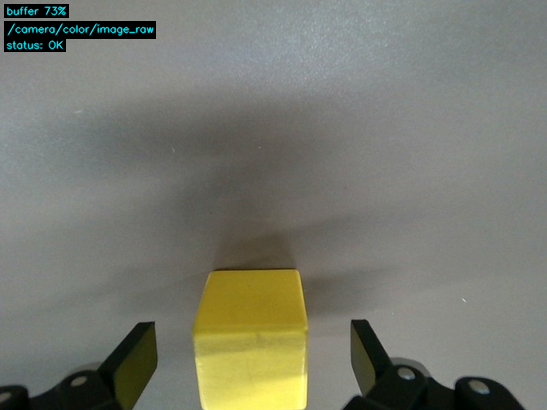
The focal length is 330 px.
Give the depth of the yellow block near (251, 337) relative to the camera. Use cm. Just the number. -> 13.8
